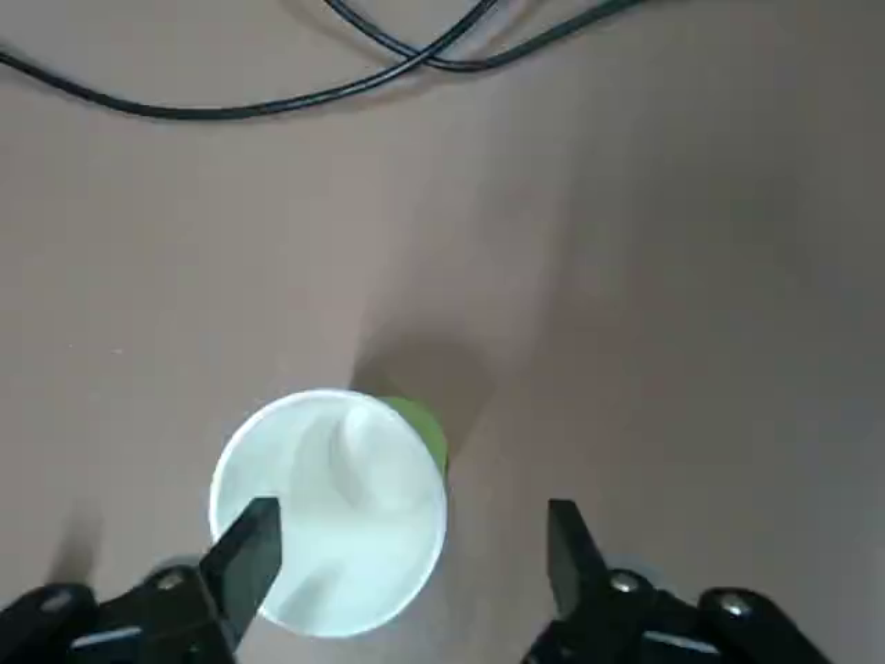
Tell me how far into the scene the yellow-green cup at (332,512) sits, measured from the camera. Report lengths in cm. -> 22.2
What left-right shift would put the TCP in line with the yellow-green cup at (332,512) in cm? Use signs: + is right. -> -3.9
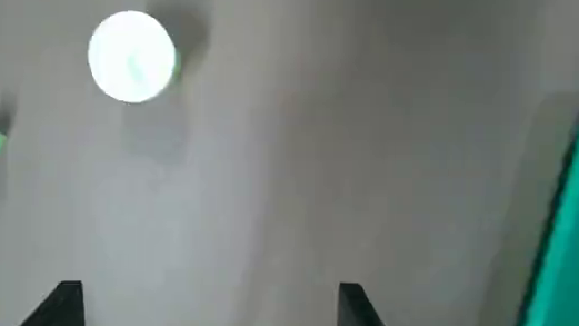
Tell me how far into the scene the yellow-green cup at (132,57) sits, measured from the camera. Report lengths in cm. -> 36.6
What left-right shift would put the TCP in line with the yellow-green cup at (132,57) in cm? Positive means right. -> -8.3
